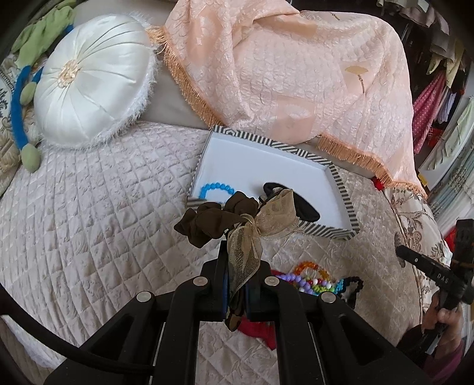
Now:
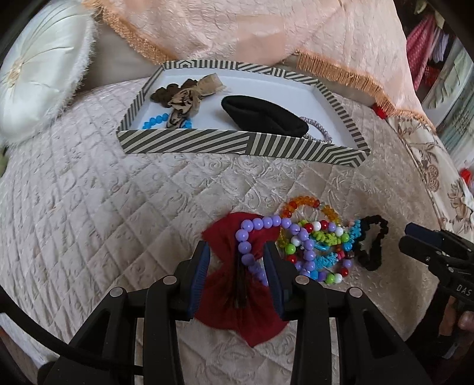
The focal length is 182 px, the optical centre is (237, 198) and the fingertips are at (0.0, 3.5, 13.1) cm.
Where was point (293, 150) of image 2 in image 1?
[306, 229]
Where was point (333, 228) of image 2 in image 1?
[325, 283]
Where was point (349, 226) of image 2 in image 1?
[335, 282]
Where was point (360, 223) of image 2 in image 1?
[343, 281]
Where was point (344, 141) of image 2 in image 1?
[342, 219]
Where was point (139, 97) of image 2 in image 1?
[199, 164]
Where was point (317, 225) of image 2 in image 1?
[315, 281]
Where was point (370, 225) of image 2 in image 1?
[350, 283]
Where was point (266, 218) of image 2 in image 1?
[288, 275]
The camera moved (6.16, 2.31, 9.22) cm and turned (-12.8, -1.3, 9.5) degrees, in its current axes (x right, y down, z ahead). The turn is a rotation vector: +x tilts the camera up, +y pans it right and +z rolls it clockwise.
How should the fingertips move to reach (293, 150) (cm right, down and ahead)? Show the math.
In image 1: (306, 229)
Lens distortion: too large to triangulate
Depth by eye ≈ 20.2 cm
Right of the camera ≈ 6.6 cm
Down from the camera ≈ -5.6 cm
From the fingertips = (right, down, depth) - fingertips = (6.6, -5.6, 20.2) - (0.0, 3.5, 13.1) = (6.6, -9.1, 7.1) cm
Would the fingertips close on that exact spot? no
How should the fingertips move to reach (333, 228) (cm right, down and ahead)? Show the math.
In image 1: (325, 283)
Lens distortion: too large to triangulate
Depth by eye ≈ 15.6 cm
Right of the camera ≈ 9.2 cm
Down from the camera ≈ 2.9 cm
From the fingertips = (right, down, depth) - fingertips = (9.2, 2.9, 15.6) - (0.0, 3.5, 13.1) = (9.2, -0.6, 2.5) cm
Would the fingertips close on that exact spot? no
